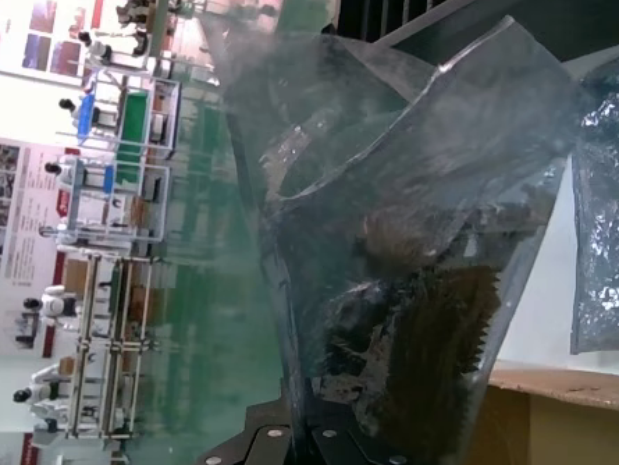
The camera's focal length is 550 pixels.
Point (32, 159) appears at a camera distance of 5.91 metres.
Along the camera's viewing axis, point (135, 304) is 6.00 metres out.
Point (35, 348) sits 6.03 metres from the camera.
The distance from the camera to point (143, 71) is 5.82 metres.
